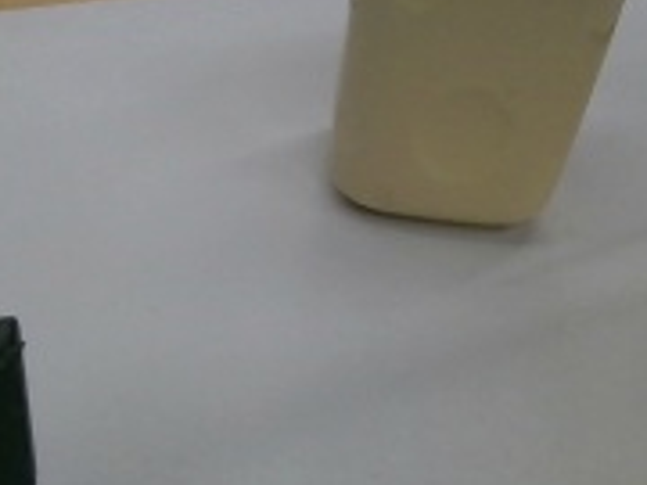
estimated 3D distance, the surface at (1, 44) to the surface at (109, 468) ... 0.250 metres
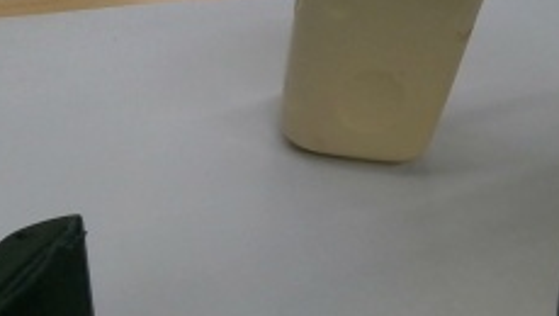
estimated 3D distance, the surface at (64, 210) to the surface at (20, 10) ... 0.270 metres
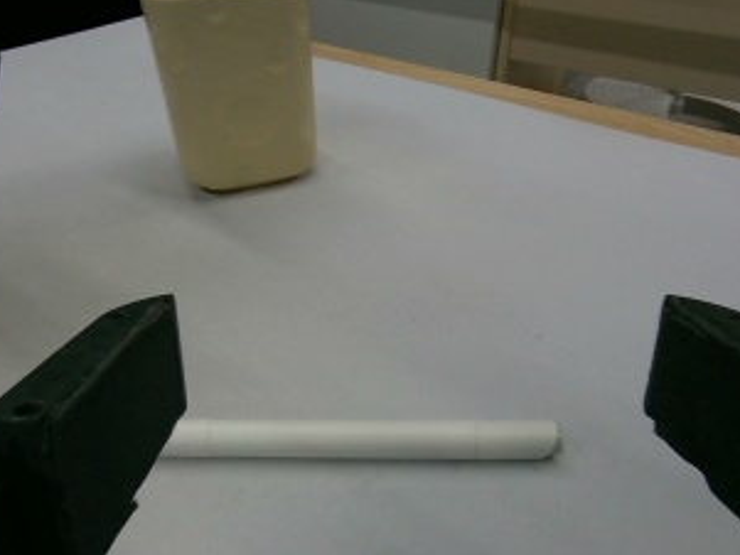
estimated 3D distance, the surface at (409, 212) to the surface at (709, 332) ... 0.230 metres
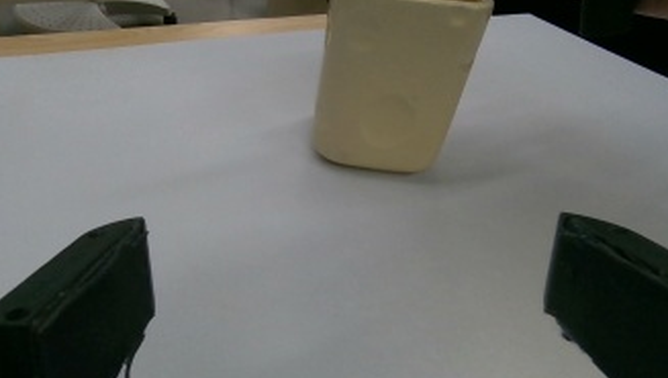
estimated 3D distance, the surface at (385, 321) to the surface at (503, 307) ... 0.063 metres
